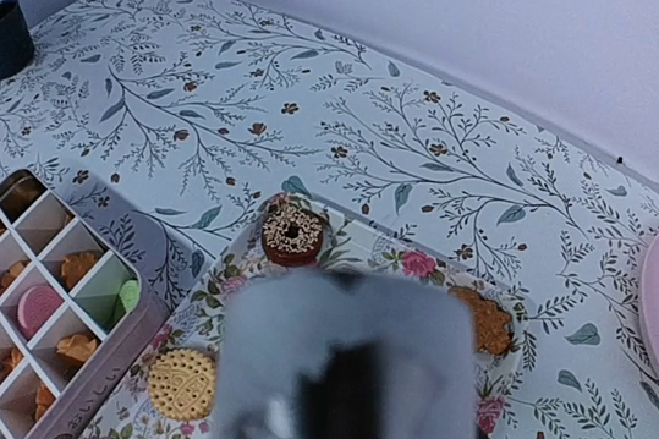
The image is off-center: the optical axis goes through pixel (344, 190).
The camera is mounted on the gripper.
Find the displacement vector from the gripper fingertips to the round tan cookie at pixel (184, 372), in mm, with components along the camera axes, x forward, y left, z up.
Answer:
(135, 100, -61)
